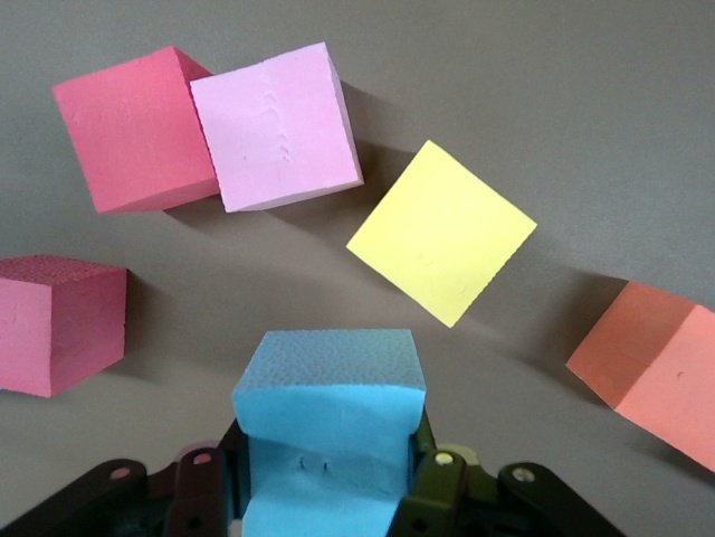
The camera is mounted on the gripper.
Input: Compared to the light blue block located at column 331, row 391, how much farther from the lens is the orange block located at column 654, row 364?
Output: Just about 7.2 cm.
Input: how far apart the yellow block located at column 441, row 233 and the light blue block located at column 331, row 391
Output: Just about 9.6 cm.
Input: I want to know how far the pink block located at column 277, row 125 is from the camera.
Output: I'd estimate 19.1 cm.
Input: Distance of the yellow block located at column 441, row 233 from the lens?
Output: That's 19.3 cm.
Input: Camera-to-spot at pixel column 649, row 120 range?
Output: That's 23.6 cm.
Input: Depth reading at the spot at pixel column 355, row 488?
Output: I'd say 13.2 cm.
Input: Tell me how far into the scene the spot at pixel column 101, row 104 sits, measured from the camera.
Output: Around 19.5 cm.
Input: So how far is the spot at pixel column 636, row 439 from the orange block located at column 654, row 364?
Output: I'd say 9.8 cm.
